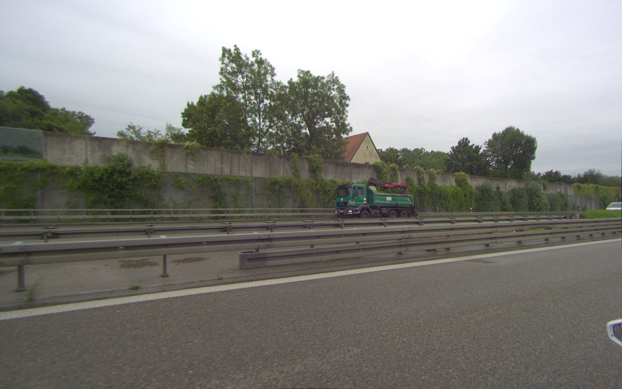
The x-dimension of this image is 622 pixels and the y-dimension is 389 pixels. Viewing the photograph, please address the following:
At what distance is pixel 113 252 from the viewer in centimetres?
516

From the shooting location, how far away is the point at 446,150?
76.6 meters

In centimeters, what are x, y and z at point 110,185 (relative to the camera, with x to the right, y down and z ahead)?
(-1447, -77, 2279)

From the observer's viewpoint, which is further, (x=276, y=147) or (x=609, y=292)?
(x=276, y=147)

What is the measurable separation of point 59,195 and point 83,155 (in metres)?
3.00

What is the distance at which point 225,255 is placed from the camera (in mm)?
7687

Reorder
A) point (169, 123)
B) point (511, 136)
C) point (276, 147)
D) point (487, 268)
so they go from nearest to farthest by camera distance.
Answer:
point (487, 268)
point (276, 147)
point (511, 136)
point (169, 123)

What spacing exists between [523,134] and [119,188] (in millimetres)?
74982

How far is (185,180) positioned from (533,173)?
7424 centimetres

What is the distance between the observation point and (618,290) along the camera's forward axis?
5446 millimetres

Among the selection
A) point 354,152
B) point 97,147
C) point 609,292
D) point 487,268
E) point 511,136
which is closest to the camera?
point 609,292

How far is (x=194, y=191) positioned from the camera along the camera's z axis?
26.4 meters

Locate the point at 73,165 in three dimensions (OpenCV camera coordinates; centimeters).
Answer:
(-1655, -210, 2195)

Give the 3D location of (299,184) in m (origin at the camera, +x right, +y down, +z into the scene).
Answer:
(-1.36, -1.17, 31.91)

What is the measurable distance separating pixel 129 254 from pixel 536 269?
26.1 ft

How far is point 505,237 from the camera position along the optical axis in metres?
10.9

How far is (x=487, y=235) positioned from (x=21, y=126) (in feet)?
127

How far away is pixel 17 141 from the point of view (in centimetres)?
2666

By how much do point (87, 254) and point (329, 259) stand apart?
4.63m

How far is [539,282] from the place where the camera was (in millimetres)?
5583

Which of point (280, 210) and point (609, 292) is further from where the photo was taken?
point (280, 210)

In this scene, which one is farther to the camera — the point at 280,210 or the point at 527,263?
the point at 280,210

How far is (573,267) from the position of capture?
7095 millimetres
